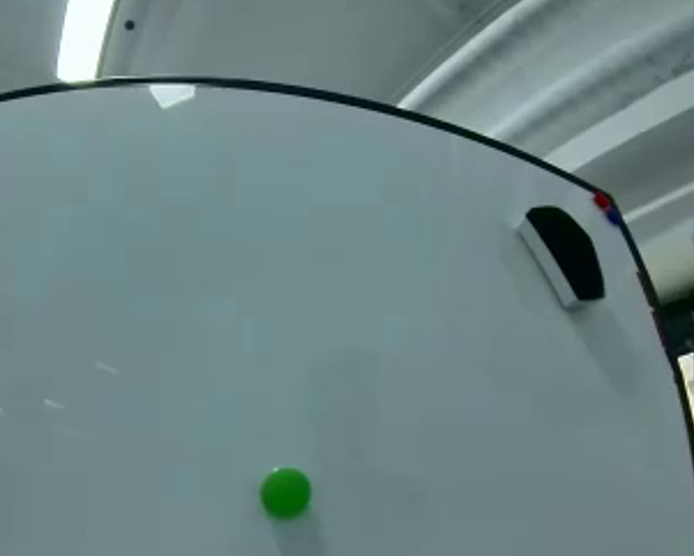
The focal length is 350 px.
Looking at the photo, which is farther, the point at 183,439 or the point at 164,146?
the point at 164,146

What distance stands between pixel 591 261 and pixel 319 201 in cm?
28.5

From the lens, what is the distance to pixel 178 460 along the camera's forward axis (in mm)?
167

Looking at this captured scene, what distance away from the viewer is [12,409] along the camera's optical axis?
0.508ft

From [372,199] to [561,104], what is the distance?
0.61 m

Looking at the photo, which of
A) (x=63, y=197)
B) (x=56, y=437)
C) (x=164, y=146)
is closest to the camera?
(x=56, y=437)

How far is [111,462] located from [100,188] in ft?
0.79

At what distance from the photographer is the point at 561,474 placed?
0.23 metres

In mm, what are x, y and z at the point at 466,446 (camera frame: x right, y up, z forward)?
(87, -113, 219)

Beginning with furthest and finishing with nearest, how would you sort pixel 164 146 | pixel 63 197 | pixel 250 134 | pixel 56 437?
pixel 250 134, pixel 164 146, pixel 63 197, pixel 56 437

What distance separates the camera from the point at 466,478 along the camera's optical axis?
0.671 feet

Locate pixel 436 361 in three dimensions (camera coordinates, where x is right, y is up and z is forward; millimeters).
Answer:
(68, -60, 254)

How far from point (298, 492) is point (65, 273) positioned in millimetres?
234

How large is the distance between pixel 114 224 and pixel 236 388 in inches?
6.89

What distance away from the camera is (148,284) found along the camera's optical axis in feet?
0.76

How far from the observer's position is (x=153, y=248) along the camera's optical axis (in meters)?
0.25

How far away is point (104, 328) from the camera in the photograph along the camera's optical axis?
0.20 m

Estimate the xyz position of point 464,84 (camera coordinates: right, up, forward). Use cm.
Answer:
(23.0, 39.4, 69.2)

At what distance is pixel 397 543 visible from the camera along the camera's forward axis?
168mm

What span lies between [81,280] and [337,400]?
20.7 cm

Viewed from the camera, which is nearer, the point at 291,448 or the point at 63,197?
the point at 291,448

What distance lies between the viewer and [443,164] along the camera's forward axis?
1.372ft

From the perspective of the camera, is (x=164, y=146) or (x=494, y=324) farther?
(x=164, y=146)
